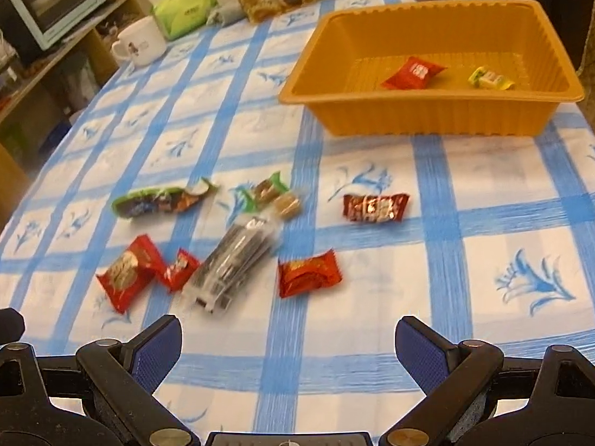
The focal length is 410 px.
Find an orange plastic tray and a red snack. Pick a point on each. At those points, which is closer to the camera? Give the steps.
Orange plastic tray: at (354, 49), depth ≈ 48.7 cm
Red snack: at (309, 274), depth ≈ 29.5 cm
Compare the depths: 29.5 < 48.7
Answer: red snack
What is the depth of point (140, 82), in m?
0.71
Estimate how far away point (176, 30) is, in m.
0.80
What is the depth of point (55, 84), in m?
1.40
